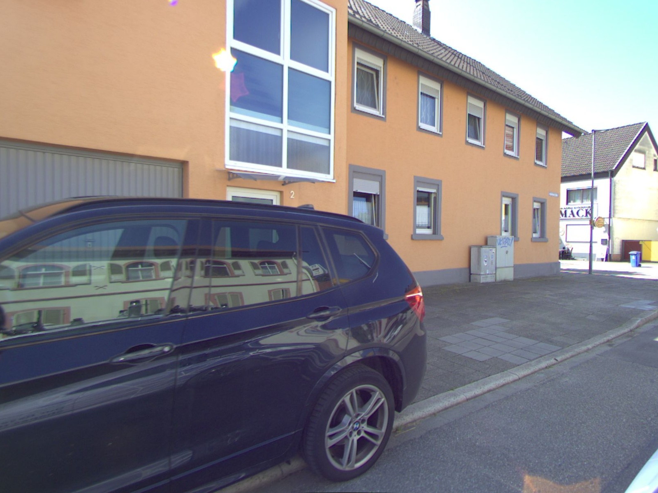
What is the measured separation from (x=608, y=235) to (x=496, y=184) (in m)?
21.5

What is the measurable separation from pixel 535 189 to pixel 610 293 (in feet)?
19.9

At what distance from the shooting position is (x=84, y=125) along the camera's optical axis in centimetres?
512

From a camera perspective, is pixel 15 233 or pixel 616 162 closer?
pixel 15 233

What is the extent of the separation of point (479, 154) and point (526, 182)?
337 cm

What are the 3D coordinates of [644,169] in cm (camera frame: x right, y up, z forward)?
(2427, 567, 3012)

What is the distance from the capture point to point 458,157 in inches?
469

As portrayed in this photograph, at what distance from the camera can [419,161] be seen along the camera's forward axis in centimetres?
1082

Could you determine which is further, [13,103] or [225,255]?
[13,103]

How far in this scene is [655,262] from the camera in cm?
2597

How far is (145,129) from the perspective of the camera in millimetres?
5553

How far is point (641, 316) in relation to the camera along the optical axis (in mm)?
7408

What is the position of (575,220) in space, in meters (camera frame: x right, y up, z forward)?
(19.37, 1.98, 31.02)

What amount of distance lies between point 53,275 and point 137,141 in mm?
2989

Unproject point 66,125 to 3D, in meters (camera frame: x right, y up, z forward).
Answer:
(-3.10, 1.39, 4.99)

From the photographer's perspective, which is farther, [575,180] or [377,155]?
[575,180]

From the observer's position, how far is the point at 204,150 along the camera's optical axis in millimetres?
6041

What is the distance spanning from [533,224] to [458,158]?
5.42m

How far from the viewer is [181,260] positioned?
2.04 meters

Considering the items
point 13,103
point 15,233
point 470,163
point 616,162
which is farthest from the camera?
point 616,162

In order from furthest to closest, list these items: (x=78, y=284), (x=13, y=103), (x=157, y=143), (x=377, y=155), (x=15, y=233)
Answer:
1. (x=377, y=155)
2. (x=157, y=143)
3. (x=13, y=103)
4. (x=78, y=284)
5. (x=15, y=233)

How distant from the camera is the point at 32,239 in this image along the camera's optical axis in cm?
170

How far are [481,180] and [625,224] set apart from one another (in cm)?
2367
